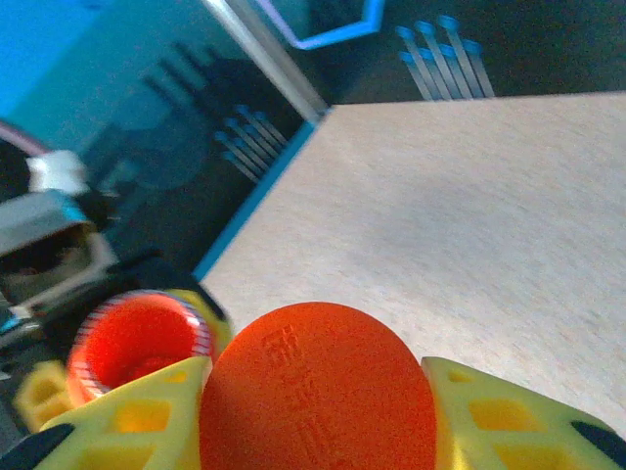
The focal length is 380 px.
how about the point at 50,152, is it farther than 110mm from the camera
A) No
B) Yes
B
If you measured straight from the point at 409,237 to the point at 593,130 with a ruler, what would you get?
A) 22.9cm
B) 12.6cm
A
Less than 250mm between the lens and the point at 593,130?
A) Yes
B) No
B
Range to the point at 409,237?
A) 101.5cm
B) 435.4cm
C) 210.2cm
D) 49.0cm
D
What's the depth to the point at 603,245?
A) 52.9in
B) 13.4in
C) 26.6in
B
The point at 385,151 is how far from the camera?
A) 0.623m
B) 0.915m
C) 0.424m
A
